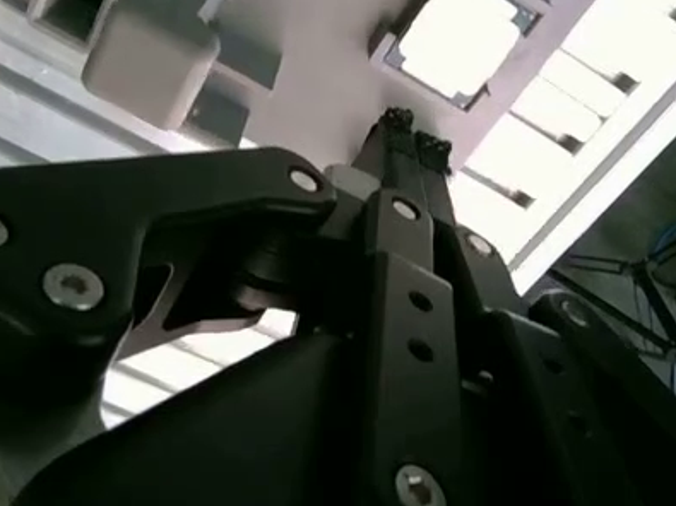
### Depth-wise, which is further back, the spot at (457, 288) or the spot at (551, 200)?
The spot at (551, 200).

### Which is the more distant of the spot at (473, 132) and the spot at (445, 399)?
The spot at (473, 132).

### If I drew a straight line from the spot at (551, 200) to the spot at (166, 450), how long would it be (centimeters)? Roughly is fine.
33 cm.

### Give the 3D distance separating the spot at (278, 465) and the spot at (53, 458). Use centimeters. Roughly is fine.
2 cm.

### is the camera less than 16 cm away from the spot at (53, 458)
Yes.

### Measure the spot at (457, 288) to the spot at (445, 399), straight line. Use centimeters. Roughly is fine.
4 cm.

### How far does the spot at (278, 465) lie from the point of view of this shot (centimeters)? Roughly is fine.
7 cm.

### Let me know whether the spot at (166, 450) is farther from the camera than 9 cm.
No.

